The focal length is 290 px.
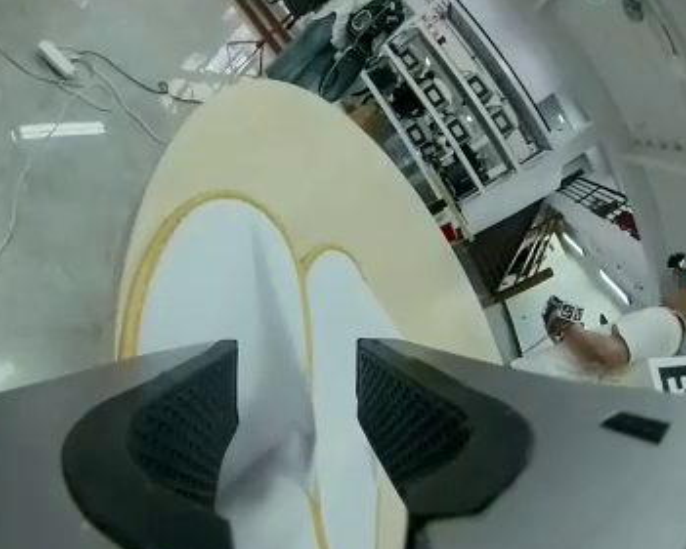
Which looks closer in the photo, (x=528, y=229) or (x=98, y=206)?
(x=98, y=206)

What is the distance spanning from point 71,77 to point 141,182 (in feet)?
1.830

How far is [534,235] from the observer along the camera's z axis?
6.796m

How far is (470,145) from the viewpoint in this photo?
9.662ft

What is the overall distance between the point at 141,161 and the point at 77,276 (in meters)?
0.570

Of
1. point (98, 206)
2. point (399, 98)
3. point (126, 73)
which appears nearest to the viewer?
point (98, 206)

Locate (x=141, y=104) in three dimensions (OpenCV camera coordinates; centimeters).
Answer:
(-93.4, -75.4, 101.8)

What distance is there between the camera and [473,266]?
229.10 inches

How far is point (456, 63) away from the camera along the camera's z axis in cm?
268.2

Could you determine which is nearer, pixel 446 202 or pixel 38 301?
pixel 38 301

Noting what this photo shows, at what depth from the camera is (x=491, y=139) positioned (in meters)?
2.855

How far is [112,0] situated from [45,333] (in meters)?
1.883

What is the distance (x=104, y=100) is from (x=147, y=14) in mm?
1041

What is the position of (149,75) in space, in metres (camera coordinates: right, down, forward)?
(-1.004, -1.000, 1.095)

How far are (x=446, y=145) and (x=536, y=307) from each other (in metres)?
5.079

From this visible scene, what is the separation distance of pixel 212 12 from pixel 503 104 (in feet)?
10.341

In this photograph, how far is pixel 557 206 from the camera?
709.2 cm

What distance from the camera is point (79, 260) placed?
674 mm

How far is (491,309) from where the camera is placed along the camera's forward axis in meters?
6.013

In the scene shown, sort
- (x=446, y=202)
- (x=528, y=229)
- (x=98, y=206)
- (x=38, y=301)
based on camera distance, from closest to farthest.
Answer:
(x=38, y=301) < (x=98, y=206) < (x=446, y=202) < (x=528, y=229)

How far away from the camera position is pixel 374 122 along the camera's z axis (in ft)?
10.174

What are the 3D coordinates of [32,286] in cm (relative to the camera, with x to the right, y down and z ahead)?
(-79.3, 8.5, 54.1)

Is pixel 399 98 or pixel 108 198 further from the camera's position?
pixel 399 98
